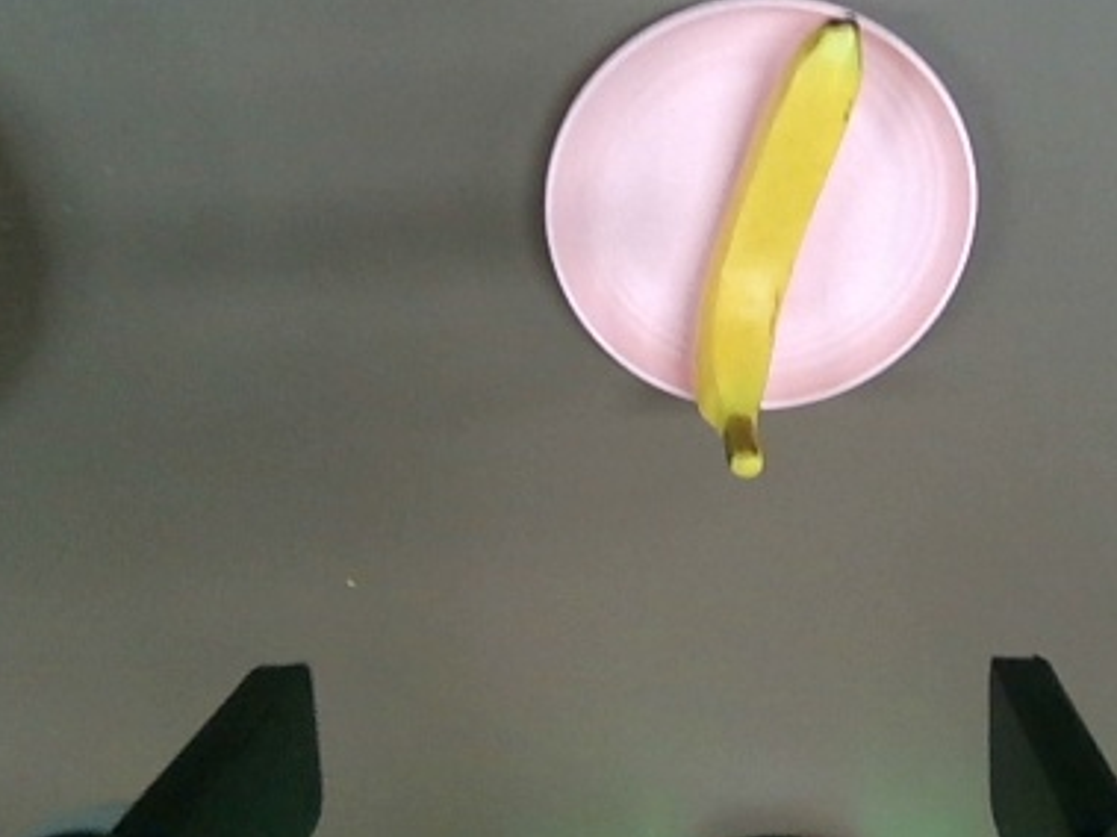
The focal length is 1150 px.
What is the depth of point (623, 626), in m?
0.626
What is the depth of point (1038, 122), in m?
0.535
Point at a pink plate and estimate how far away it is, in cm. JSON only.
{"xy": [652, 139], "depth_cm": 52.4}
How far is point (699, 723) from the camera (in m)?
0.653
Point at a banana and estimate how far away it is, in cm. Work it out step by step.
Location: (803, 119)
Opposite edges: (719, 428), (823, 26)
Size in the image = √((823 - 719)² + (428 - 26)²) = 415 px
True size ≈ 18.5 cm
Distance = focal length · true size / size in the image = 1150 · 18.5 / 415 = 51.3 cm
